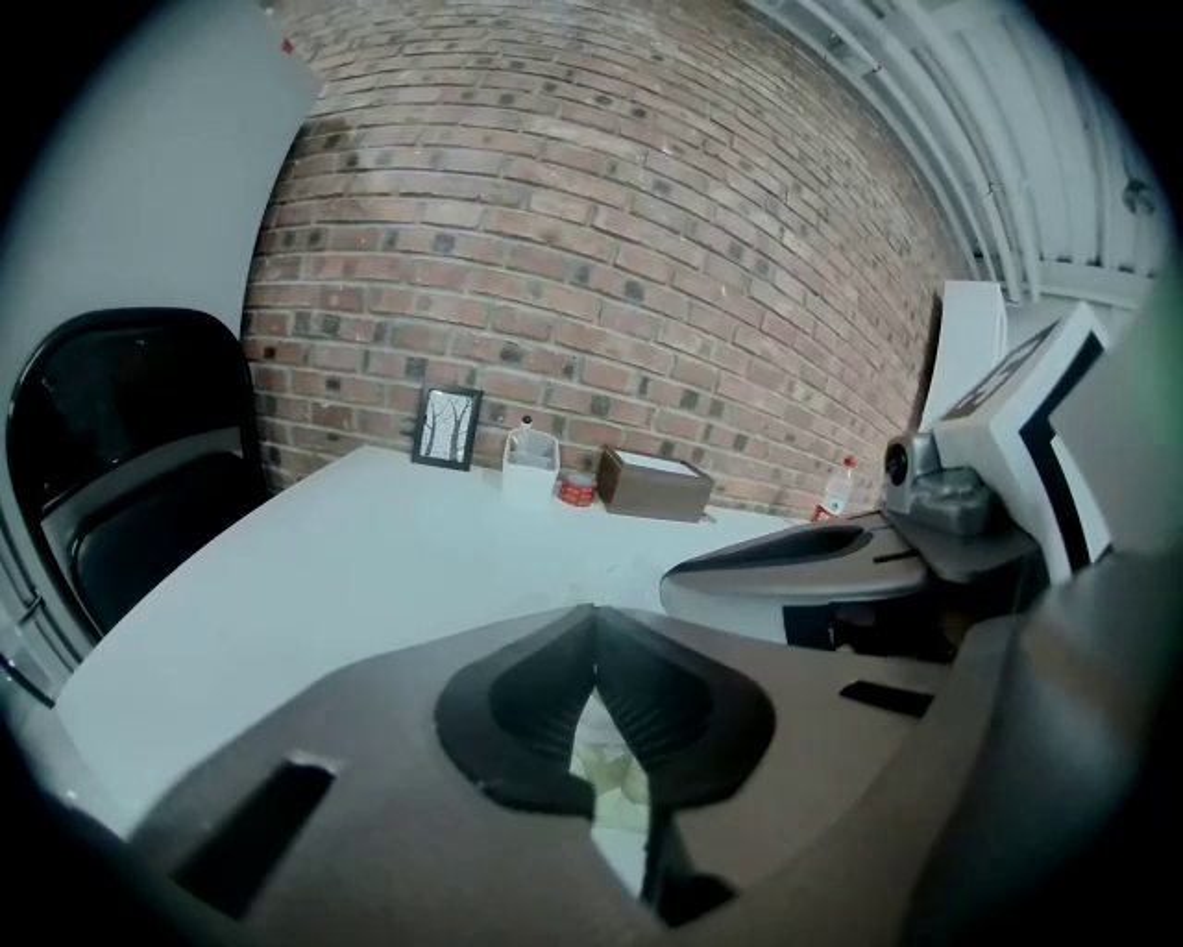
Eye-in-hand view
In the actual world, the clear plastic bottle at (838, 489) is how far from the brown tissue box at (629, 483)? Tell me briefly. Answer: 57.1 centimetres
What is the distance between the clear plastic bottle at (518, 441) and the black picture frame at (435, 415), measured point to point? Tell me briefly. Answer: I'd say 16.7 centimetres.
